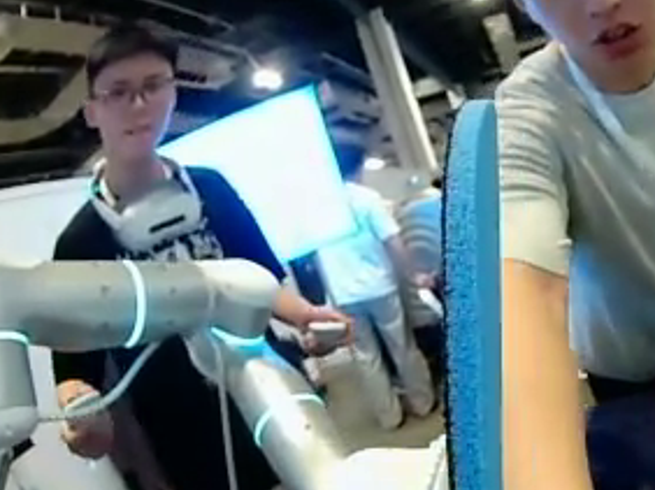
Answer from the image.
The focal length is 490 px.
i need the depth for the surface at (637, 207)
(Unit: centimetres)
It's roughly 54.5 centimetres from the lens.
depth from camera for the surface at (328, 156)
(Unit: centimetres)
Somewhere near 192.7 centimetres.
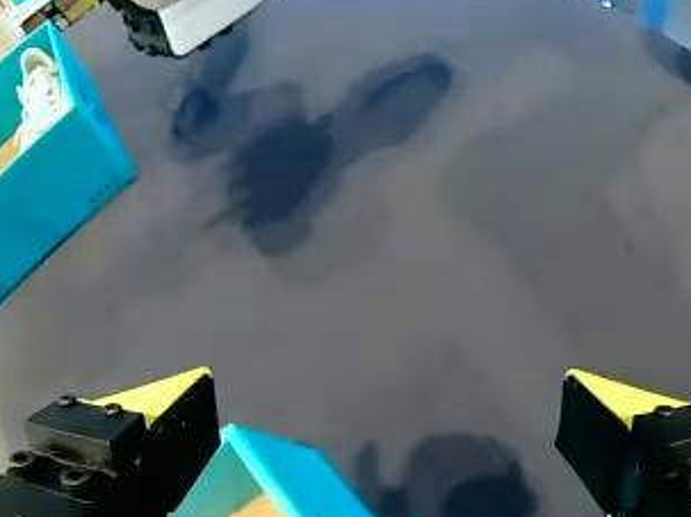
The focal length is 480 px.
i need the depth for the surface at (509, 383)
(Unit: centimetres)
It's roughly 36.6 centimetres from the lens.
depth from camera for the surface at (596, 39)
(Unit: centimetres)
Somewhere near 50.9 centimetres.
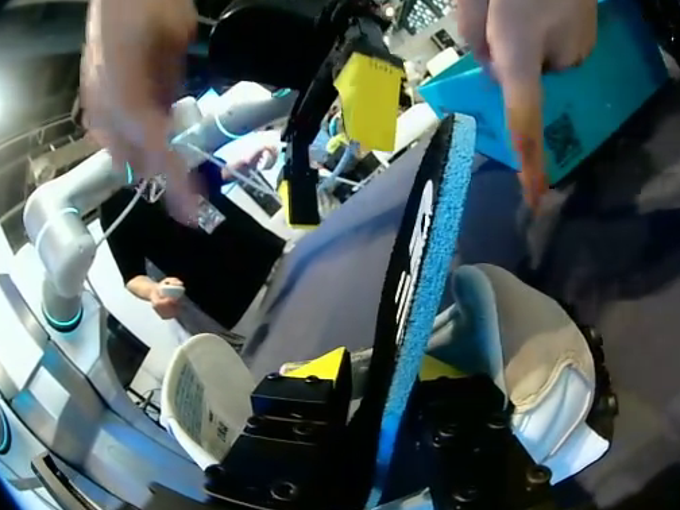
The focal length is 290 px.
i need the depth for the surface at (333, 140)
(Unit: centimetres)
It's roughly 252.4 centimetres from the lens.
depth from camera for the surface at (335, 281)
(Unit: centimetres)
Somewhere near 48.9 centimetres.
